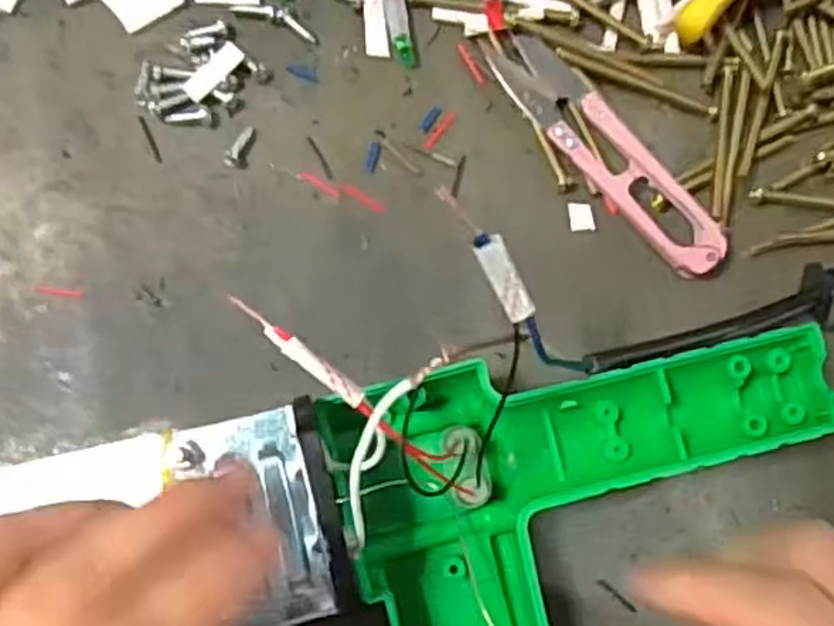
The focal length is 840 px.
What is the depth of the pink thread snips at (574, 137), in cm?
27.5
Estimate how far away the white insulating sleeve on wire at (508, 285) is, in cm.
19.3
